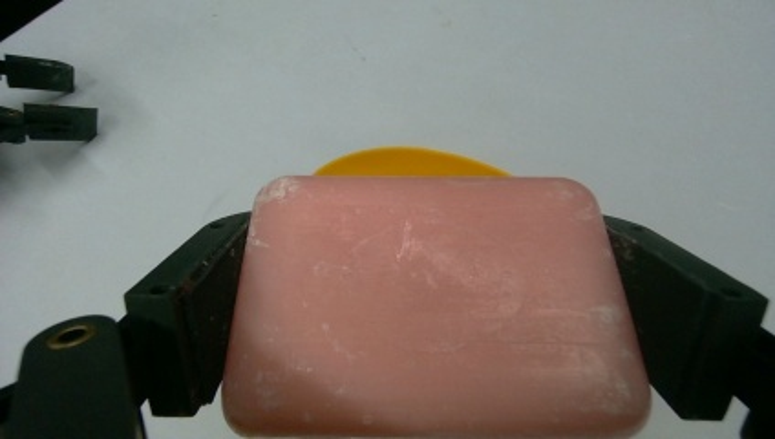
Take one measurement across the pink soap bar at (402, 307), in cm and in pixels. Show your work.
True size ≈ 7.3 cm
Endpoints: (236, 307), (627, 307)
Size in the image = 627 - 236 = 391 px
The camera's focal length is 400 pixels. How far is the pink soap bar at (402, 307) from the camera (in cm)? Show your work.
Depth = focal length * true size / size in the image = 400 * 7.3 / 391 = 7.5 cm
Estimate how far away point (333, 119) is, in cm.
27.2
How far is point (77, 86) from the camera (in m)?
0.332
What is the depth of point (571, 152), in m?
0.234
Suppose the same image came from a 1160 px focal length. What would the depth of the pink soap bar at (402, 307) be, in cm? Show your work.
Depth = focal length * true size / size in the image = 1160 * 7.3 / 391 = 21.7 cm
